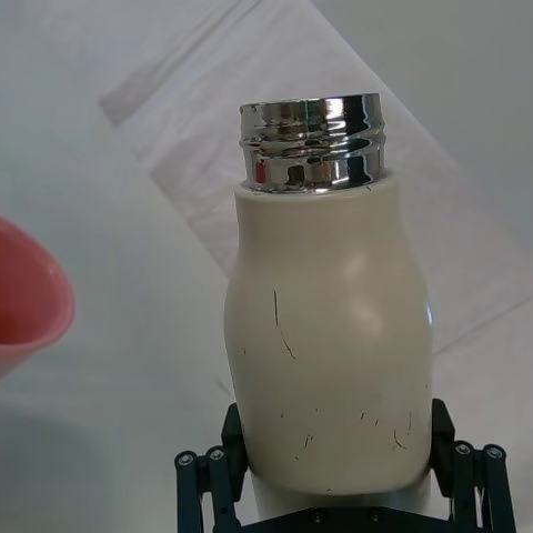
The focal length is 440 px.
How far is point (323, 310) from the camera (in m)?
0.122
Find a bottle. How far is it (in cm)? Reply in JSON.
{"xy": [330, 322], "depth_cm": 12.3}
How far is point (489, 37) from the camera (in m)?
0.700
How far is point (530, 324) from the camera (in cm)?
52.2
